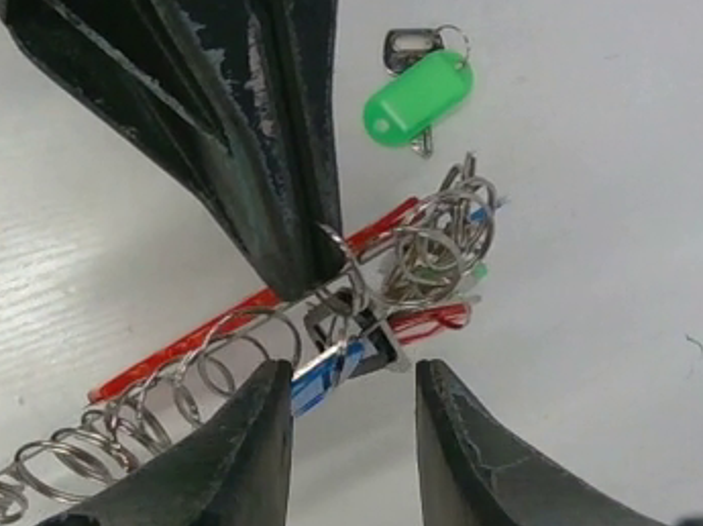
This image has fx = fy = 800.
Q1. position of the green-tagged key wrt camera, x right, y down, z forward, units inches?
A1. [1.0, -2.9, 11.7]

